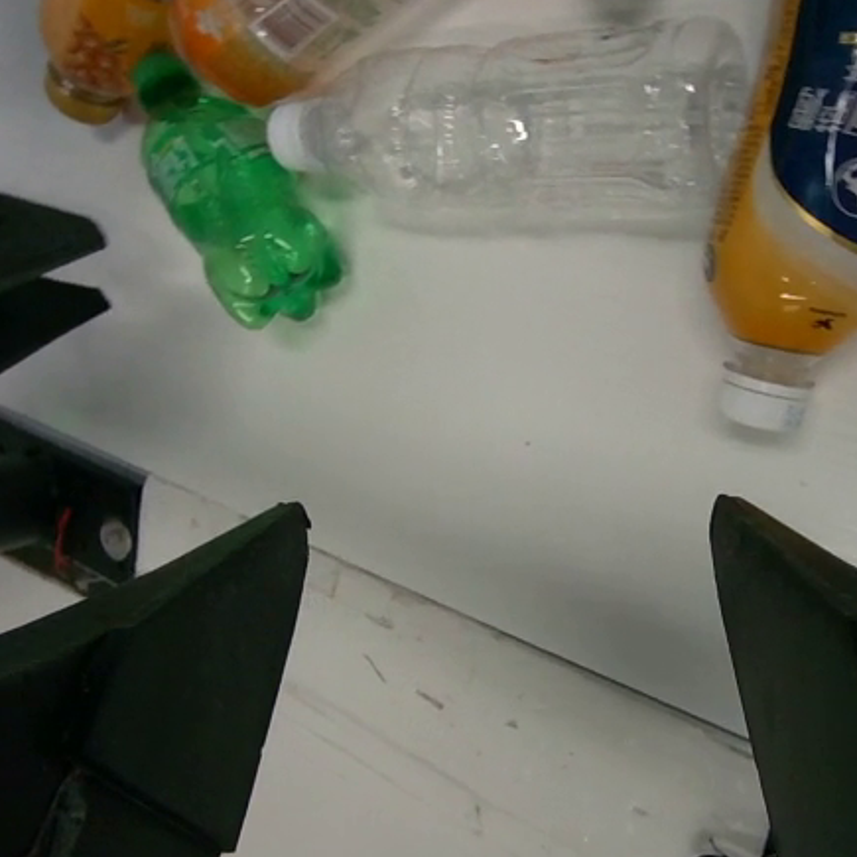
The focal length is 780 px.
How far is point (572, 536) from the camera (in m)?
0.354
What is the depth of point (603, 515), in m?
0.345
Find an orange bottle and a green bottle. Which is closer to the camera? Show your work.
Orange bottle: pixel (276, 12), depth ≈ 33.0 cm
Green bottle: pixel (270, 259), depth ≈ 36.5 cm
Depths: 33.0 < 36.5
Closer to the camera: orange bottle
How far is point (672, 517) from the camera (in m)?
0.330
